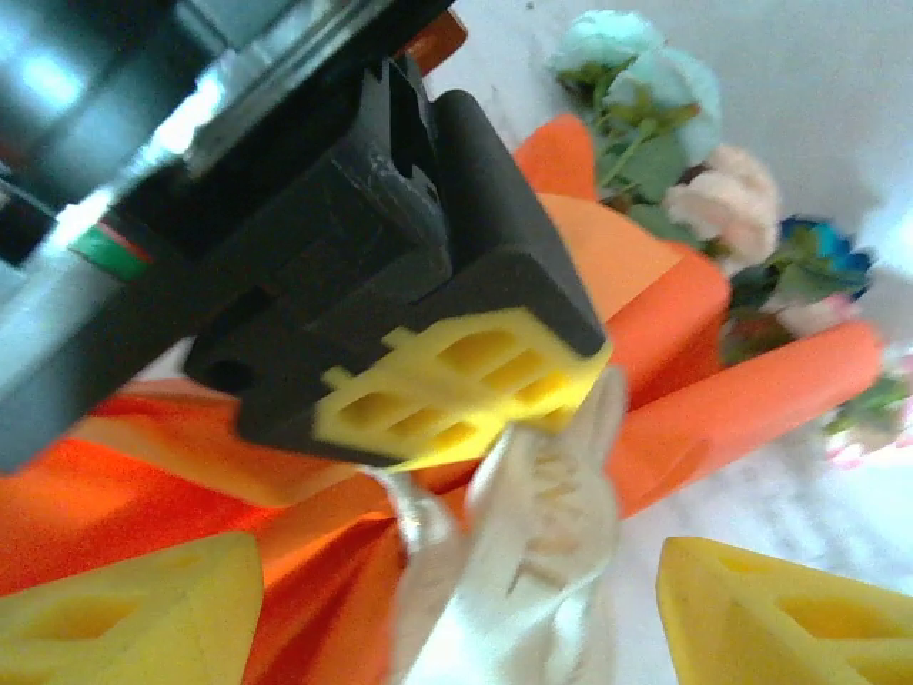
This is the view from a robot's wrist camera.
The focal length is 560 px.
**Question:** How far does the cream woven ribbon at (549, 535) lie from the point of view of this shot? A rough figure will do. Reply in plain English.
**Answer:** 10cm.

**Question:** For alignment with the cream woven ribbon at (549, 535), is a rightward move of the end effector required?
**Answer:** yep

